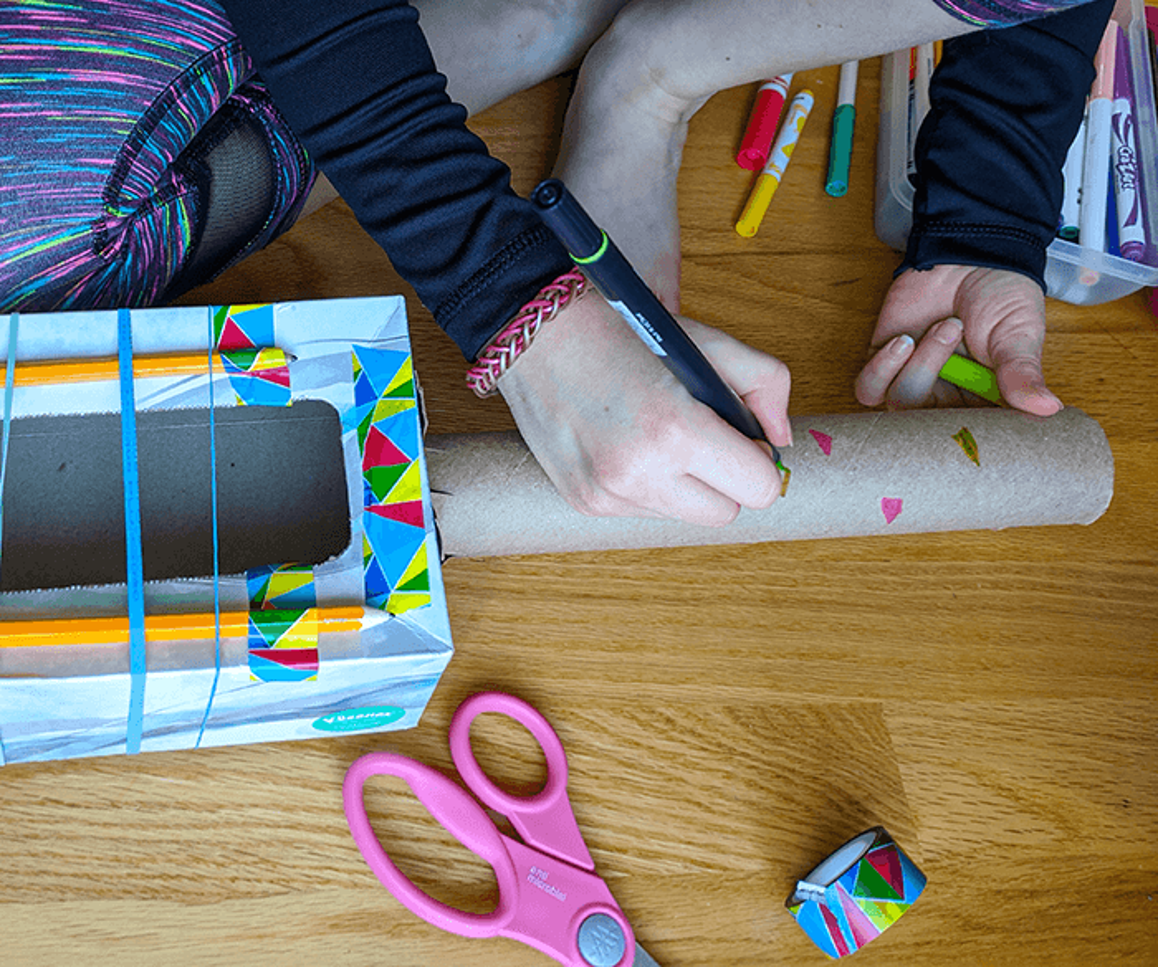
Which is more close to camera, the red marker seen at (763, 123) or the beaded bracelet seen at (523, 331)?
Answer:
beaded bracelet
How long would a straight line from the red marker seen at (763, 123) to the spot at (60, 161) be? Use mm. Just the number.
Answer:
332
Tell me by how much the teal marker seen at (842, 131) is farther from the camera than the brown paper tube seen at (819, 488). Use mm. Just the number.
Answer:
126
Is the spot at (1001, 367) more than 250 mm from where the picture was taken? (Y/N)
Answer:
Y
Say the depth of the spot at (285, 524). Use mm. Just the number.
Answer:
472
